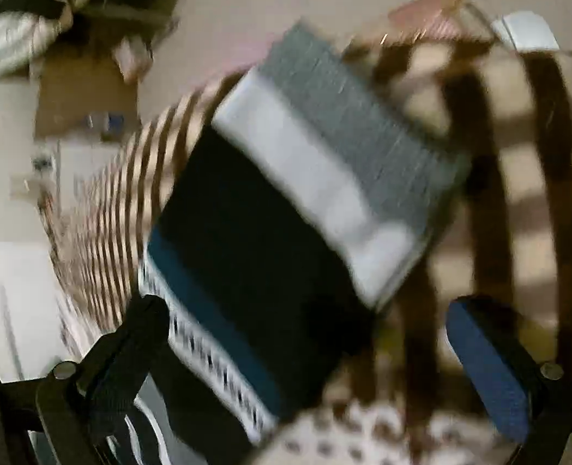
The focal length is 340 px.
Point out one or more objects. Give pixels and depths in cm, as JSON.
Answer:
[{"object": "brown-striped cloth", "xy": [527, 136], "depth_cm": 8.3}]

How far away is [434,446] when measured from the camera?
0.11 meters

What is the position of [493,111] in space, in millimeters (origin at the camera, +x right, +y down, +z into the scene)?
(68, -38, 90)

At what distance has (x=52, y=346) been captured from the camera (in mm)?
1741

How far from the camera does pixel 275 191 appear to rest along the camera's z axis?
5.53 inches

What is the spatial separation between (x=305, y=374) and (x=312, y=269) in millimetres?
50

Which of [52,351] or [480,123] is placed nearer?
[480,123]

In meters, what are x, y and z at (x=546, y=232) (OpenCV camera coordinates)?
(0.079, 0.002, 0.081)

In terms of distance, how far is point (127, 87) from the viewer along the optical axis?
5.916 feet

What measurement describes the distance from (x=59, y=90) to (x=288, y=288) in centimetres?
209.1

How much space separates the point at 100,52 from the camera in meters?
1.68

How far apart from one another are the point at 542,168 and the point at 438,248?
45mm

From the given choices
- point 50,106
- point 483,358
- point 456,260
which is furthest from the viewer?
point 50,106

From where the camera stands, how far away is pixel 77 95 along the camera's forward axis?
1.59 m

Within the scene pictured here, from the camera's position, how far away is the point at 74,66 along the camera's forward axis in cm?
156.6

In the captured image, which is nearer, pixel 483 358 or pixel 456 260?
pixel 483 358

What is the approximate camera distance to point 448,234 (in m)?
0.10

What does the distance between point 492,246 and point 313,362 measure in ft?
0.29
